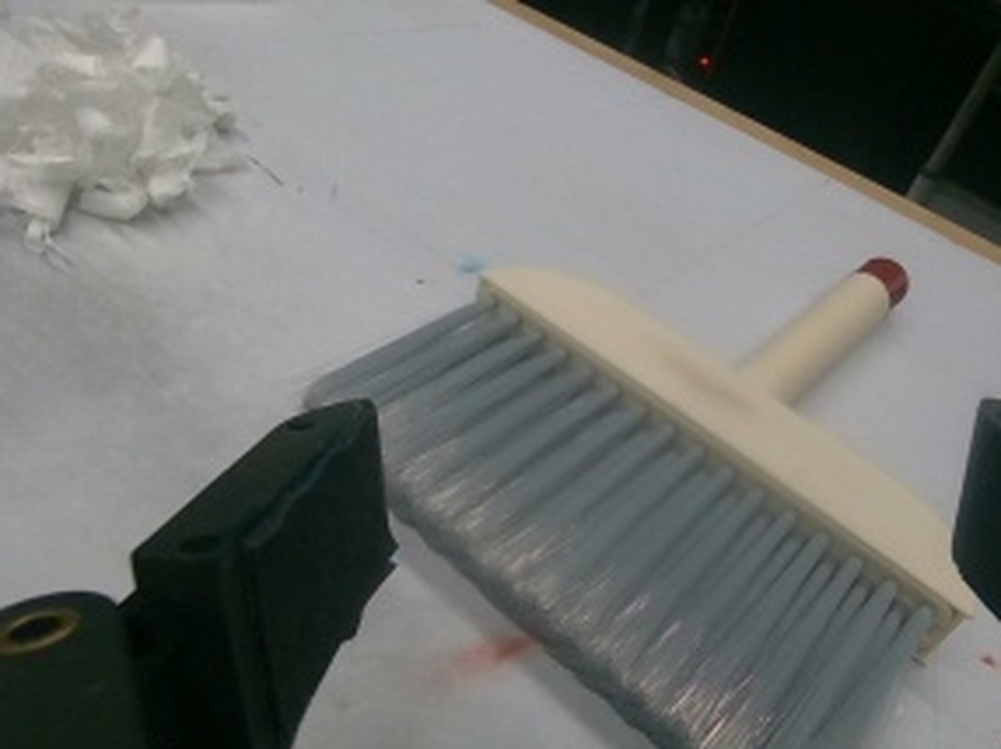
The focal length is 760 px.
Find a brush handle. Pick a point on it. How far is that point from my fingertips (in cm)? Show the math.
Where the fingertips would meet: at (671, 464), depth ≈ 11.2 cm
Brush handle: at (845, 313), depth ≈ 28.2 cm
Forward = object depth - fingertip depth = 28.2 - 11.2 = 17.0 cm
Right of the fingertips ≈ 7.8 cm
Down from the fingertips ≈ -4.6 cm
Straight-line distance = sqrt(forward^2 + right^2 + down^2) = sqrt(17.0^2 + 7.8^2 + (-4.6)^2) = 19.3 cm
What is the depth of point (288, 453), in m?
0.082
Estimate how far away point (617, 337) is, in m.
0.218
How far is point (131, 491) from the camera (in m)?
0.163
